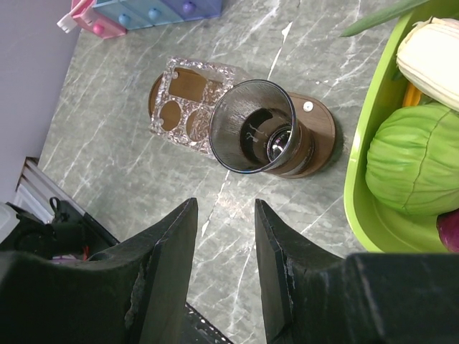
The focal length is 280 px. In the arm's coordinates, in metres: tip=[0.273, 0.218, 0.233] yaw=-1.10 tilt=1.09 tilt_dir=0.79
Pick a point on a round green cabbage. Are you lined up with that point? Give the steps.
Round green cabbage: pixel (412, 175)
Going straight down, the gripper lands at: (326, 207)
Offset right in the image ≈ 0.088 m
Offset up in the image ≈ 0.024 m
Image right, in the arm's axes = (cos(yaw), sin(yaw)) = (cos(-1.10), sin(-1.10)) = (0.454, -0.891)
Image up, in the arm's axes = (-sin(yaw), cos(yaw)) = (0.891, 0.454)
Move = offset right * image right + offset up * image up = 0.088 * (0.454, -0.891) + 0.024 * (0.891, 0.454) = (0.061, -0.068) m
New position = tip + move = (0.273, 0.218) + (0.061, -0.068) = (0.334, 0.150) m
Length of the move = sqrt(0.061^2 + (-0.068)^2) = 0.091 m
Lined up (within 0.02 m)? 0.091 >= 0.02, so no
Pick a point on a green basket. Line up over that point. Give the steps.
Green basket: pixel (383, 229)
Going straight down, the gripper lands at: (326, 207)
Offset right in the image ≈ 0.062 m
Offset up in the image ≈ -0.021 m
Image right, in the arm's axes = (cos(yaw), sin(yaw)) = (cos(-1.10), sin(-1.10)) = (0.454, -0.891)
Image up, in the arm's axes = (-sin(yaw), cos(yaw)) = (0.891, 0.454)
Move = offset right * image right + offset up * image up = 0.062 * (0.454, -0.891) + (-0.021) * (0.891, 0.454) = (0.009, -0.065) m
New position = tip + move = (0.273, 0.218) + (0.009, -0.065) = (0.282, 0.153) m
Length of the move = sqrt(0.009^2 + (-0.065)^2) = 0.066 m
Lined up before the move (within 0.02 m)? 0.066 >= 0.02, so no
